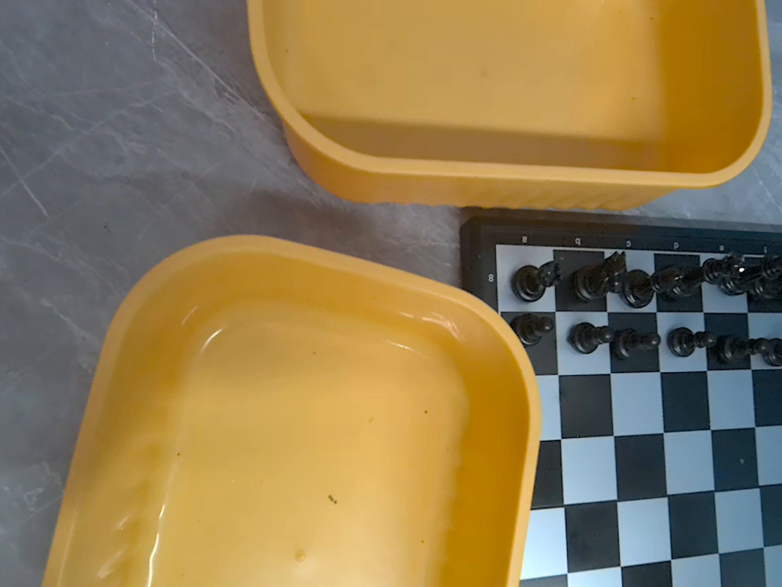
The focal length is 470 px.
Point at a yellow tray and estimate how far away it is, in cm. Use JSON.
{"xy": [304, 462], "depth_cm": 23.2}
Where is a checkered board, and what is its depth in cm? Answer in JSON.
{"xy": [712, 497], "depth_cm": 27.0}
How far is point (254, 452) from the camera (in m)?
0.227
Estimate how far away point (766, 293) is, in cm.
27.7
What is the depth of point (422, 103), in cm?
25.7
